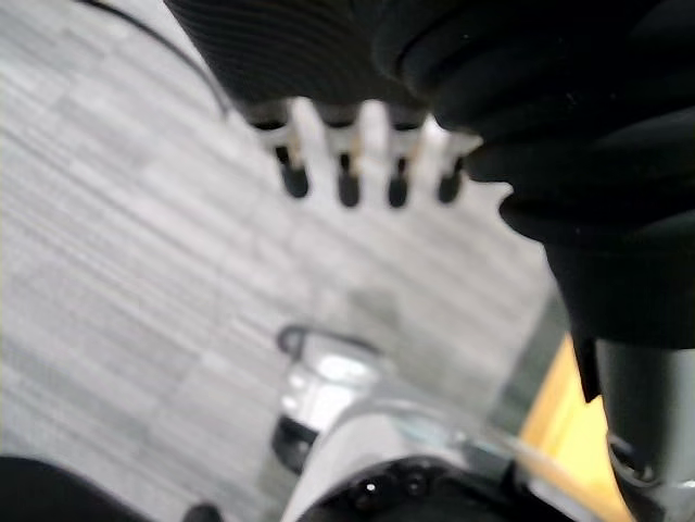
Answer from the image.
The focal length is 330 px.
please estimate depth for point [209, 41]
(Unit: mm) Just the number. 76
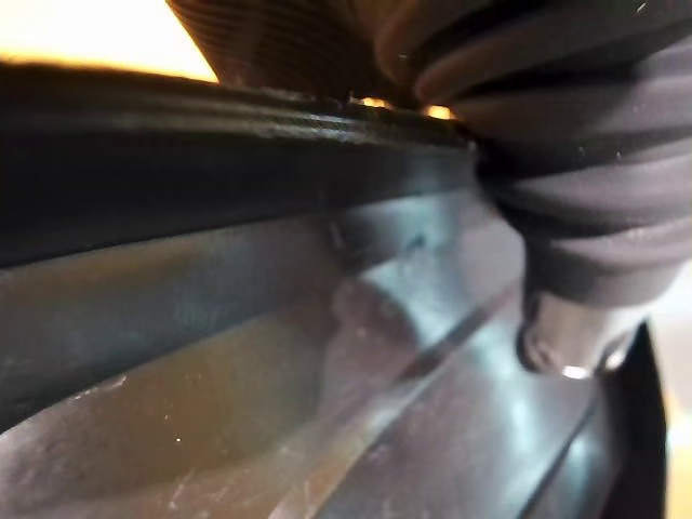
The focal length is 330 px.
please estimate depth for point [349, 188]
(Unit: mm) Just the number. 72
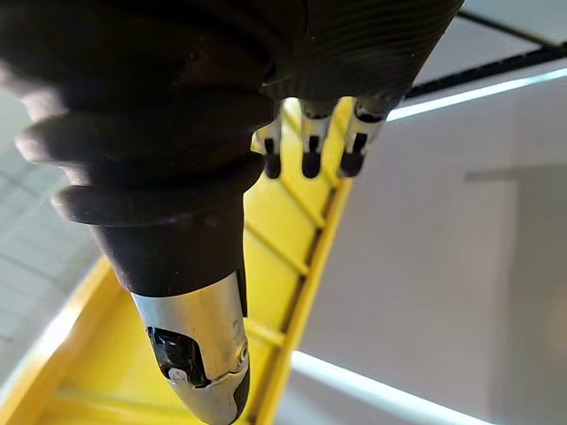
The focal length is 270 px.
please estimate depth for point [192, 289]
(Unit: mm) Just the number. 80
